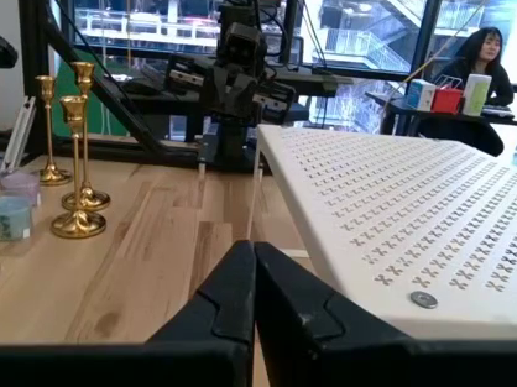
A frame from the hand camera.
Question: If the blue jar candle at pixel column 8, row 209 is the target, which direction of camera turn would worsen the aim, right or left?
Answer: right

Question: If an object sitting exactly at the photo's centre swapped places with the blue jar candle, which way would the blue jar candle move, left or right?
Answer: right

